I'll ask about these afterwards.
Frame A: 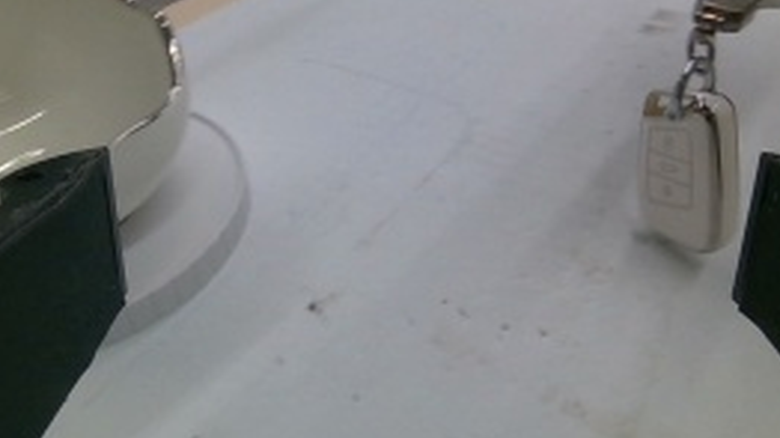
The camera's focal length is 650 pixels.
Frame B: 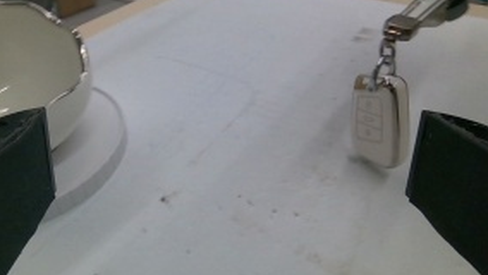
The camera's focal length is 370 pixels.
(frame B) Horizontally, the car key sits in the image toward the right.
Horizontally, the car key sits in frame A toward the right.
